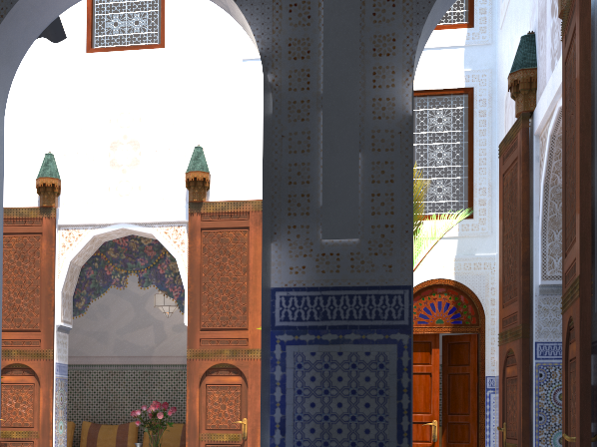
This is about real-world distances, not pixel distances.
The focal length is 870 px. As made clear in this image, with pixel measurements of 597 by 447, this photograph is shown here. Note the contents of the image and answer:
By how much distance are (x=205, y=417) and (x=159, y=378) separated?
2.59 meters

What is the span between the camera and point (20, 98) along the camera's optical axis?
7.23m

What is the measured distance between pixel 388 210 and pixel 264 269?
32 centimetres

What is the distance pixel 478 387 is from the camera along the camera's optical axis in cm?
646

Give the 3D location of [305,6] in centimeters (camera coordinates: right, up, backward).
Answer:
(1, 48, -212)

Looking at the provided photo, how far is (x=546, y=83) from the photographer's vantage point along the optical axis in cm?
466

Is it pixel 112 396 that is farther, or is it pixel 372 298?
pixel 112 396

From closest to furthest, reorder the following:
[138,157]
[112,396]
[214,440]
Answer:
[214,440] < [138,157] < [112,396]

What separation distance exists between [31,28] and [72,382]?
24.4 feet

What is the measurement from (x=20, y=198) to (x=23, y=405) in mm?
1673

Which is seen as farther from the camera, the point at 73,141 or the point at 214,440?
the point at 73,141

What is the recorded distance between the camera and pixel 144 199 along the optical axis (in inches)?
273

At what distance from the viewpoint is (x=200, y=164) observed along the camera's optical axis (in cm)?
684

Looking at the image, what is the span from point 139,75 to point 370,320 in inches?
219

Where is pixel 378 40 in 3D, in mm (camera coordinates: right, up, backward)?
(175, 398, -2082)

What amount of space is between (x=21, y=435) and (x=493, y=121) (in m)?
4.30

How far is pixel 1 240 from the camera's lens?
207 centimetres

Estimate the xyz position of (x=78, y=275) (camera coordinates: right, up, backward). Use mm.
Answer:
(-1805, -417, -7126)

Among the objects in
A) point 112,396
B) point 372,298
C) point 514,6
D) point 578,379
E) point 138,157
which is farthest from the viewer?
point 112,396

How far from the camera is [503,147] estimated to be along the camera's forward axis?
211 inches

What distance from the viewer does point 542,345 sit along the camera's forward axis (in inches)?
184

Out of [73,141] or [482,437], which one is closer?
[482,437]

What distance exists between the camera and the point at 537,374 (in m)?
4.64
